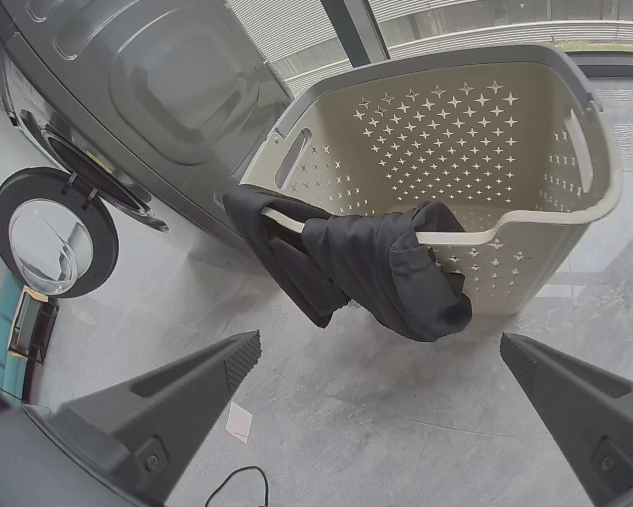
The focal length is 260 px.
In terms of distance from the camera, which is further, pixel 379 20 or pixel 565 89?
pixel 379 20

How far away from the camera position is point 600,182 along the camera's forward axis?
0.357 ft

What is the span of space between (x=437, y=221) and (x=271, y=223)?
0.160 m

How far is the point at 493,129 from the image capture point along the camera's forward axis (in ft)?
0.968

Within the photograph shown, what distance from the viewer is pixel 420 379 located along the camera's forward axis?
1.382 feet

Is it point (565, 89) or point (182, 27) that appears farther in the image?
point (182, 27)

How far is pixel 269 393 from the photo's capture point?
57.6cm

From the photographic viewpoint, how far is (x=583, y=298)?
302mm

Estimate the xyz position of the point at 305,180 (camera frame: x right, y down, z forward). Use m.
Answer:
(-0.019, -0.114, 0.400)

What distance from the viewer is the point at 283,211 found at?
0.884ft

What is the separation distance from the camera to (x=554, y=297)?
33.4 centimetres

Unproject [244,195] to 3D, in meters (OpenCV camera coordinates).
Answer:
(-0.079, -0.060, 0.280)

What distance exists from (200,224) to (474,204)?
54.5 centimetres

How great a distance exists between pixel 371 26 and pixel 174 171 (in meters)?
0.714

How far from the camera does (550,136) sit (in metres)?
0.218

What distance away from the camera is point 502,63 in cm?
20.5

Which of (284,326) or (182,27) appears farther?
(284,326)

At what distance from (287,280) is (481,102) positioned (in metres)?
0.352

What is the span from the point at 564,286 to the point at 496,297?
0.191 meters

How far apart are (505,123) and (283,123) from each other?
328 millimetres

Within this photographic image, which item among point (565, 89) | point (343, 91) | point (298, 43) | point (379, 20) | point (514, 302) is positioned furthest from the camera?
point (298, 43)

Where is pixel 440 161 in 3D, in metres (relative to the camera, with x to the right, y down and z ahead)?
(0.219, -0.163, 0.410)

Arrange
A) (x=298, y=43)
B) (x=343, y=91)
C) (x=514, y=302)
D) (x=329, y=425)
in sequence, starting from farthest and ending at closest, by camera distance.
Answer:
1. (x=298, y=43)
2. (x=329, y=425)
3. (x=343, y=91)
4. (x=514, y=302)
